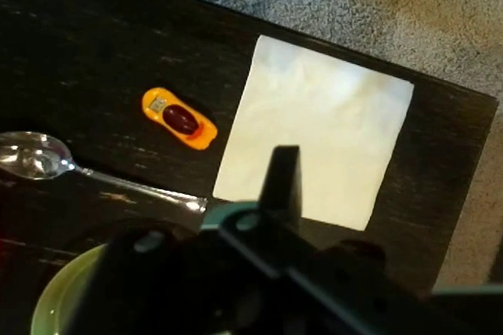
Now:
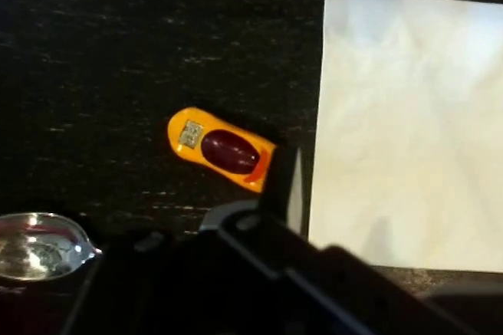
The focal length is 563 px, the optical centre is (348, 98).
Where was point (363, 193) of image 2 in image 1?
[256, 160]
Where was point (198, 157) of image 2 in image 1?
[159, 118]
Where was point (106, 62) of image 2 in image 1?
[111, 48]
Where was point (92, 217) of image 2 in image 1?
[76, 144]
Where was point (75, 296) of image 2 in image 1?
[49, 195]
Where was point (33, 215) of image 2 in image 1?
[37, 136]
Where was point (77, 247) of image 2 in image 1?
[63, 161]
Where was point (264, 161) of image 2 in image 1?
[201, 129]
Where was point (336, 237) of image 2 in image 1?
[234, 185]
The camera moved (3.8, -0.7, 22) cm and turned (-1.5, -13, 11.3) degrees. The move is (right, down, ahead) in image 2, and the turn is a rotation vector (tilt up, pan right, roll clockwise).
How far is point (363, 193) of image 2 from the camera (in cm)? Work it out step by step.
Match in image 1: (256, 160)
Lens distortion: small
Corrected for the turn = (256, 160) rotated by (1.5, 13, -11.3) degrees = (396, 149)
Parallax in y = 149 - 193 = -44 px
Pixels from centre = 149 - 98 = 51 px
Depth = (focal length * move down - pixels from centre * move ahead) / parallax = (563 * (-0.7) - 51 * 22) / (-44) = (-394.1 - 1122) / (-44) = -1516.1 / (-44) = 34.5 cm
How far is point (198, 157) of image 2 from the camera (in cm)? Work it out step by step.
Match in image 1: (159, 118)
Lens distortion: small
Corrected for the turn = (159, 118) rotated by (1.5, 13, -11.3) degrees = (298, 125)
Parallax in x = 298 - 198 = 100 px
Pixels from centre = 298 - 348 = -50 px
Depth = (focal length * move right - pixels from centre * move ahead) / parallax = (563 * 3.8 - (-50) * 22) / 100 = (2139.4 - (-1100)) / 100 = 3239.4 / 100 = 32.4 cm
